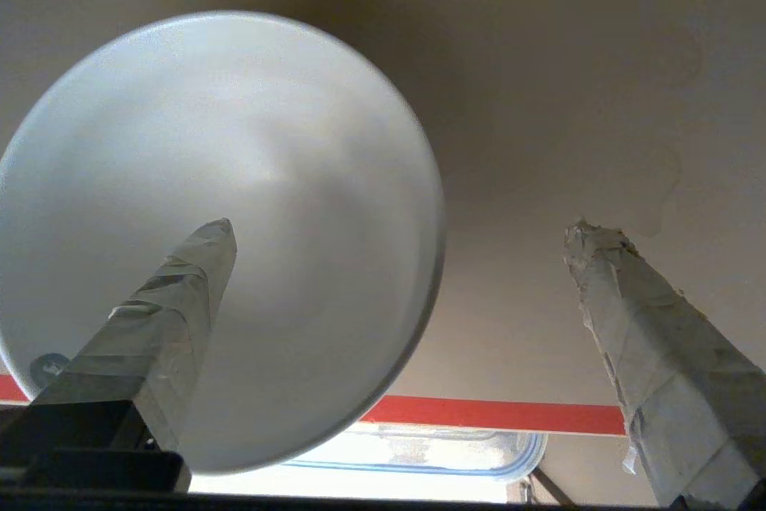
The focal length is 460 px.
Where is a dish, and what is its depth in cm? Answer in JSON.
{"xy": [281, 177], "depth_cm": 16.3}
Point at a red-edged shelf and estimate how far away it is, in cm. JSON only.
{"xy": [514, 415], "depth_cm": 16.1}
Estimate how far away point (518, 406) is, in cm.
16.1
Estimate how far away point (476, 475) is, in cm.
33.2
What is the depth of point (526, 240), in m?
0.170
